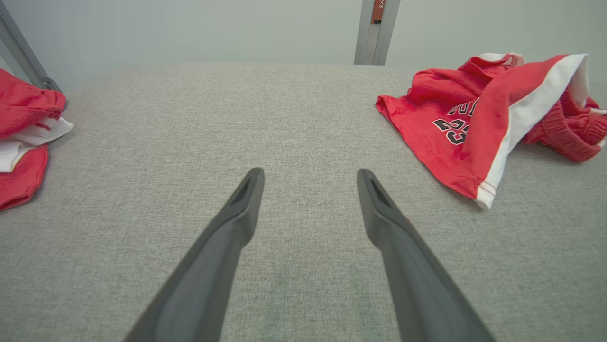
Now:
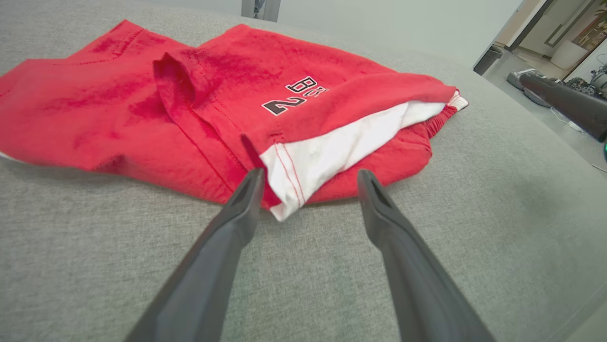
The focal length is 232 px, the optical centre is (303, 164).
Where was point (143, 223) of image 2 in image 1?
[351, 216]
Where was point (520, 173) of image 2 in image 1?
out of view
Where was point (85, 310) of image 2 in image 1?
[327, 265]
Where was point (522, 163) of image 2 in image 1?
out of view
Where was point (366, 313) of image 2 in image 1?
[530, 311]
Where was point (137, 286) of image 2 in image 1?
[355, 256]
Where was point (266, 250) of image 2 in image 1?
[438, 247]
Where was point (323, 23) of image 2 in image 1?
[432, 57]
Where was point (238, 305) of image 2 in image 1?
hidden
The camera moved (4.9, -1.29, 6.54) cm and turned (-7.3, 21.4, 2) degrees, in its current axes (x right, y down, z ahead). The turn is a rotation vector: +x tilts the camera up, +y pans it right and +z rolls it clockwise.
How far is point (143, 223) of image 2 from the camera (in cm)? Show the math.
Match in image 1: (351, 216)
Lens distortion: small
Without the rotation = (351, 216) rotated by (7.3, -21.4, -2) degrees = (264, 185)
Shift in x = 264 - 143 = 121 px
Pixels from centre = 264 - 303 = -39 px
Depth = (focal length × move right - pixels from centre × move ahead) / shift = (232 × 4.9 - (-39) × 6.54) / 121 = (1136.8 - (-255.06)) / 121 = 1391.86 / 121 = 11.5 cm
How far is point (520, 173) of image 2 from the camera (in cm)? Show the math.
Match in image 1: out of view, so can't triangulate
Depth by eye ≈ 25.5 cm
